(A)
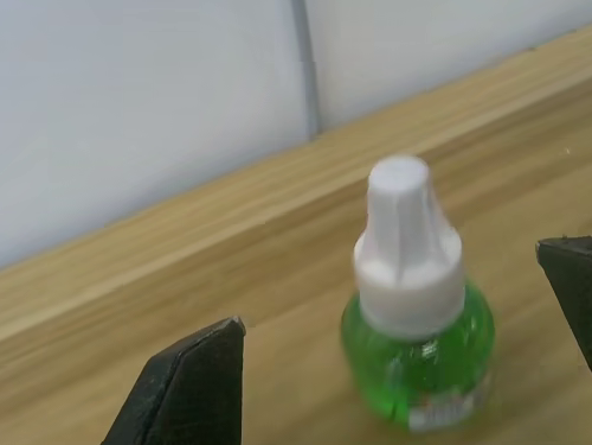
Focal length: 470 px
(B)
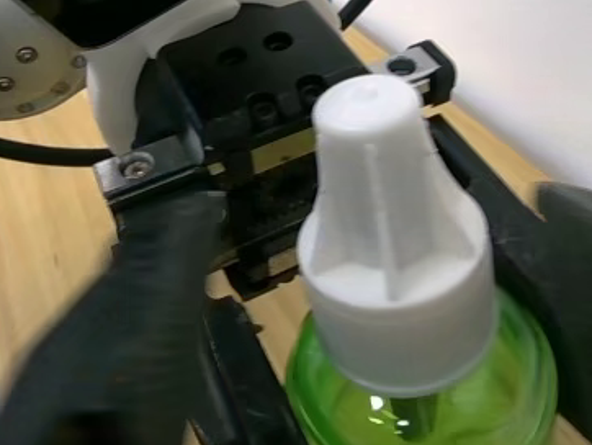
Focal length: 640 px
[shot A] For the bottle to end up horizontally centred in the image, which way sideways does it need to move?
left
